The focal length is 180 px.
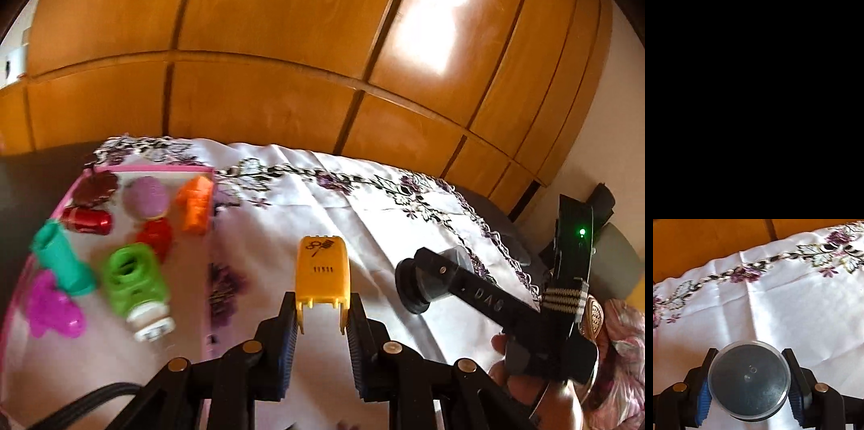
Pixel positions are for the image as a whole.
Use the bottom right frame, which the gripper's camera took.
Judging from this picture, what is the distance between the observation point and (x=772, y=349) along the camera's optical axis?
9.2 centimetres

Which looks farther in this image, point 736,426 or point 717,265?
point 717,265

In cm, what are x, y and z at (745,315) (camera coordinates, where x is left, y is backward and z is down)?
(1.7, -23.9, -1.1)

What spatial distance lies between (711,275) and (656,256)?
22.3 cm

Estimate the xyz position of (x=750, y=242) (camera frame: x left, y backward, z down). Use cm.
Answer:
(1.9, -43.4, -21.1)

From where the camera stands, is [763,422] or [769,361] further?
[763,422]

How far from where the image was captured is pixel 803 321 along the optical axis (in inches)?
8.26

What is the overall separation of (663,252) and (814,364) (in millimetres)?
461

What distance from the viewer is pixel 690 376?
0.088m

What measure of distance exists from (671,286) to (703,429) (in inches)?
13.09

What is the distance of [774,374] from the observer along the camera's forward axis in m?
0.086

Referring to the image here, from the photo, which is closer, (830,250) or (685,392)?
(685,392)

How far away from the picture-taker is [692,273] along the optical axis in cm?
38.8

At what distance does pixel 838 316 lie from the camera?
20.0 cm

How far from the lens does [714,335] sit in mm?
229

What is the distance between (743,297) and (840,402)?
222mm

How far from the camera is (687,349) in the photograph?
22.4cm
